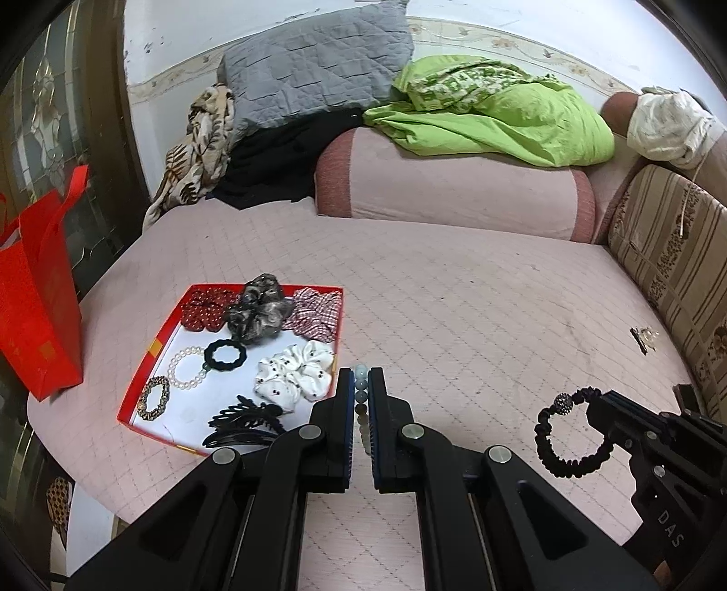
The picture puts the spot at <463, 222> at a depth of 64.8 cm.
The spot at <566, 409> sits 12.2 cm from the camera.
In the comparison between the spot at <195, 121> and the spot at <265, 299>, the closer to the camera is the spot at <265, 299>.
